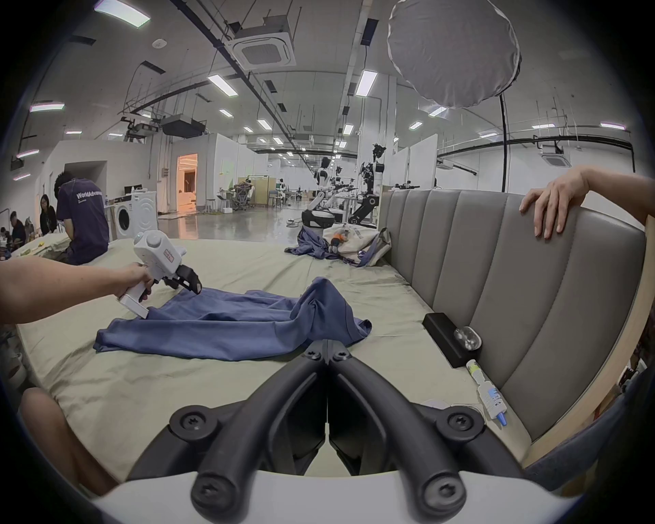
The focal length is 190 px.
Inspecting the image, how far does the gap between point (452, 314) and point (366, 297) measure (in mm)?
253

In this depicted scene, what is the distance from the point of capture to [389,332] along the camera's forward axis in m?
0.418

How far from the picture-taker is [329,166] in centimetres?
432.8

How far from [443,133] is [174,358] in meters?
9.546

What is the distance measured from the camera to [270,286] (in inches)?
23.10

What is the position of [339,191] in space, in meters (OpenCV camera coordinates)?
(0.254, -1.521, 3.991)

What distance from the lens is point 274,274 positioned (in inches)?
26.77

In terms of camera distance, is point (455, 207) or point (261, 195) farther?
point (261, 195)

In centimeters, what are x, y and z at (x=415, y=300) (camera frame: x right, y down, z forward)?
(27.4, 12.0, 55.9)

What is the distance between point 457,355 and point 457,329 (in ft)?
0.210

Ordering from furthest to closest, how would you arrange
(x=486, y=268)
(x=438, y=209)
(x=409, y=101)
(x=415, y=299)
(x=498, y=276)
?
(x=409, y=101) > (x=415, y=299) > (x=438, y=209) > (x=486, y=268) > (x=498, y=276)

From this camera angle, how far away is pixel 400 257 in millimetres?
757

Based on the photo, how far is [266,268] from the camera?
2.374 ft

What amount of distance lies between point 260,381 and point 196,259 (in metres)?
0.701

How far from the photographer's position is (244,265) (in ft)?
2.381

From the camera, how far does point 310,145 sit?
6.959m

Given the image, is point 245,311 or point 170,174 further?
point 170,174

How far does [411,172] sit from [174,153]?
8.297m

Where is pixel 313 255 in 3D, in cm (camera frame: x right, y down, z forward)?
(-6.8, -3.5, 90.9)

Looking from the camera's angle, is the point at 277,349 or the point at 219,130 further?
the point at 219,130

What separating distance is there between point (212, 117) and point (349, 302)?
853.0 centimetres

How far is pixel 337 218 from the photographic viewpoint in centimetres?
456.6

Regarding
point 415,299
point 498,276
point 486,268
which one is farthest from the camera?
point 415,299
